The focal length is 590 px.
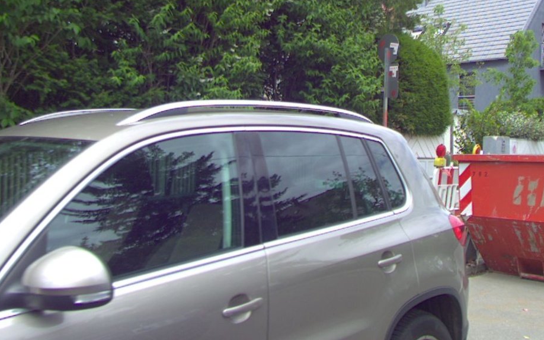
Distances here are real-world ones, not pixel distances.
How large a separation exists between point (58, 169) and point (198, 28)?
534 cm

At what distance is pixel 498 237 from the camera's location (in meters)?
7.07

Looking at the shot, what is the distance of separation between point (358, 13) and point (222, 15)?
2.76 metres

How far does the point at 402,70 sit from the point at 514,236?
3.48m

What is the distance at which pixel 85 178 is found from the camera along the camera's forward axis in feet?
10.6

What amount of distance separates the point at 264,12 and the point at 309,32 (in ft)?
2.12

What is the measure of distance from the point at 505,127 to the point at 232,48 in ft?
26.0

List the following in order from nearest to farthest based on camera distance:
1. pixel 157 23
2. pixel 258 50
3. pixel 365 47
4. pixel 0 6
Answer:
pixel 0 6, pixel 157 23, pixel 258 50, pixel 365 47

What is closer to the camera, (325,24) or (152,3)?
(152,3)

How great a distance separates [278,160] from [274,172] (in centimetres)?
18

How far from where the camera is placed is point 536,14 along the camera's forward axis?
3106 cm

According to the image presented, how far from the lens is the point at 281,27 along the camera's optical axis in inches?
300

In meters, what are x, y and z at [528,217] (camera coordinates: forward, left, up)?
(6.54, -2.72, -0.47)

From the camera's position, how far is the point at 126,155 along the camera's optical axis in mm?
2014

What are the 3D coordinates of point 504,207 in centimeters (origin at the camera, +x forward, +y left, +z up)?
(674, -254, -38)

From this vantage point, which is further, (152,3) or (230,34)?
(230,34)

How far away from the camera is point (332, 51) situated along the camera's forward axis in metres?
8.03

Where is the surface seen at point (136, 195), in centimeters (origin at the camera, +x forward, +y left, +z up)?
(314, 74, -13)

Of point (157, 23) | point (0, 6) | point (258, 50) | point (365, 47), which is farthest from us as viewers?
point (365, 47)

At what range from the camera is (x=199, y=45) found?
6.82 metres

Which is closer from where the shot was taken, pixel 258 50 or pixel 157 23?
pixel 157 23

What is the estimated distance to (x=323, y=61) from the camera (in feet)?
27.0

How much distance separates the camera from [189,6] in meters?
6.27
